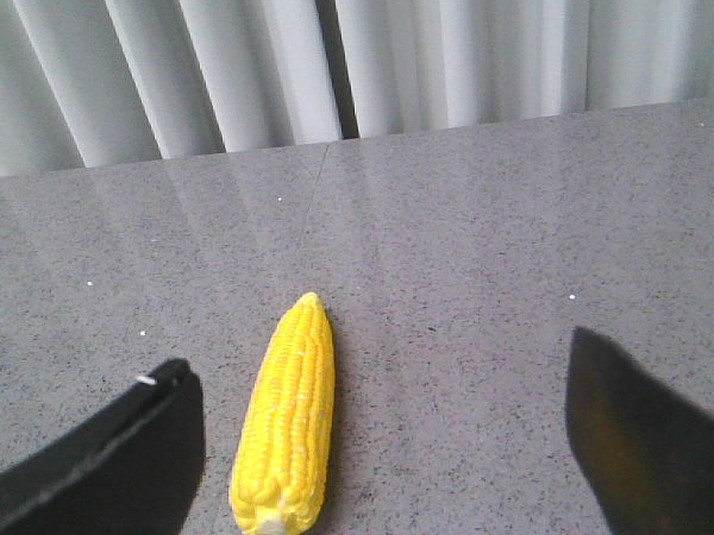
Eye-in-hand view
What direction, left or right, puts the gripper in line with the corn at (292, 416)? left
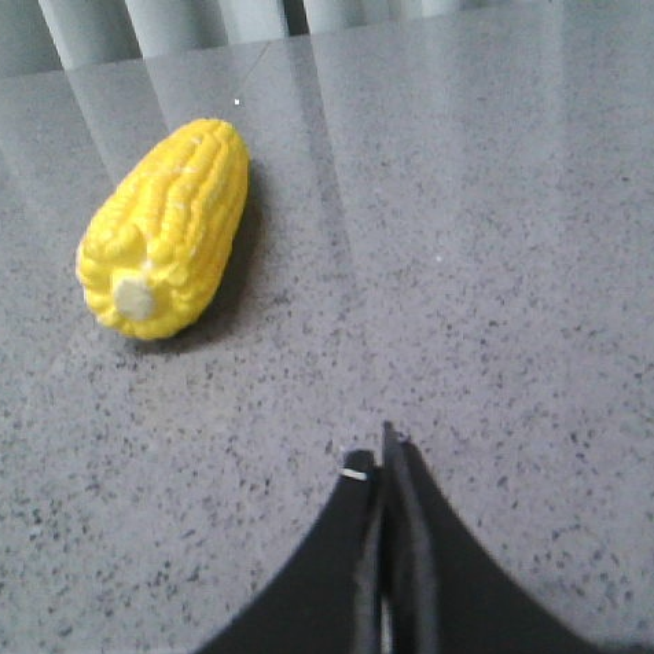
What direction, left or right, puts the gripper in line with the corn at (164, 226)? left
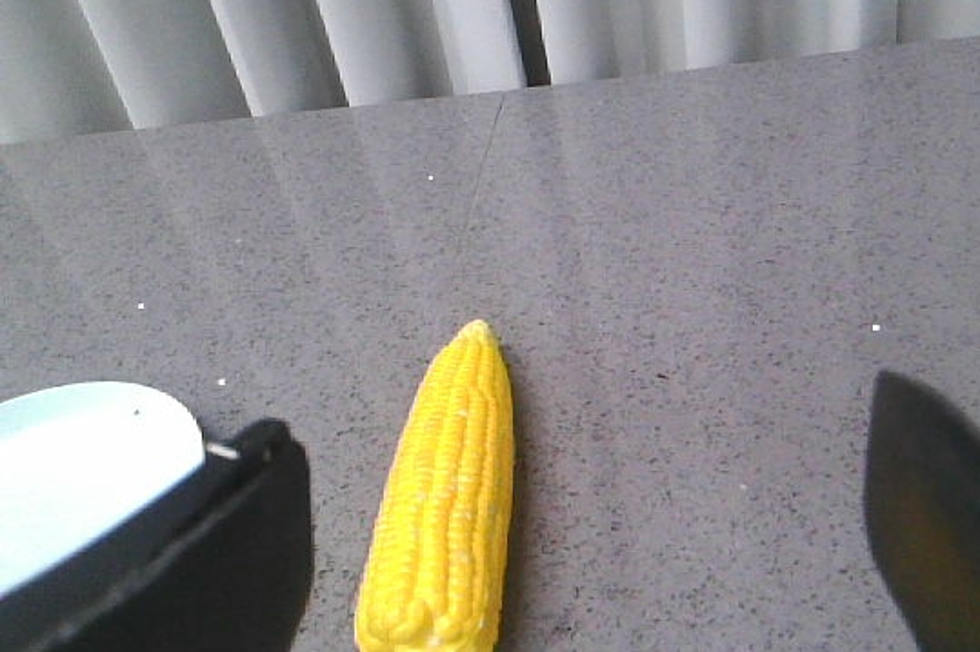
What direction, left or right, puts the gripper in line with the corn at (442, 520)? left
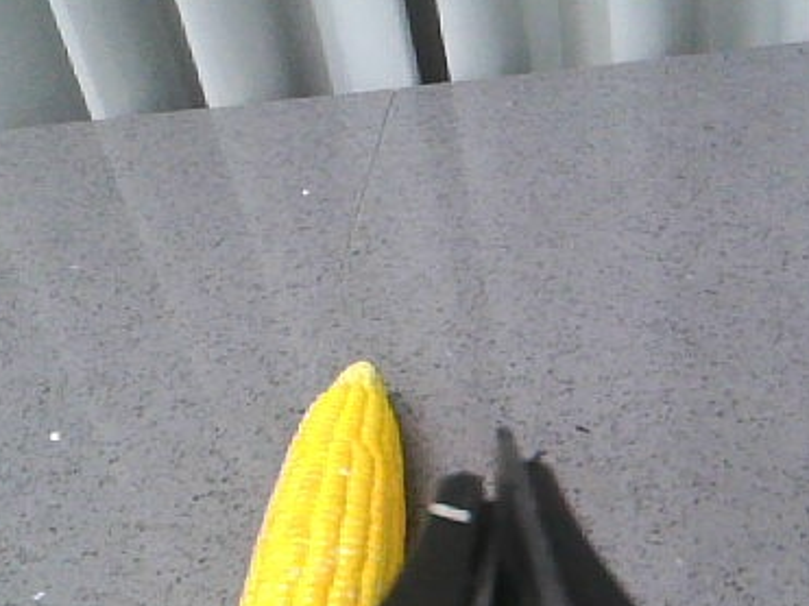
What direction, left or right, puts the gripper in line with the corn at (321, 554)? left
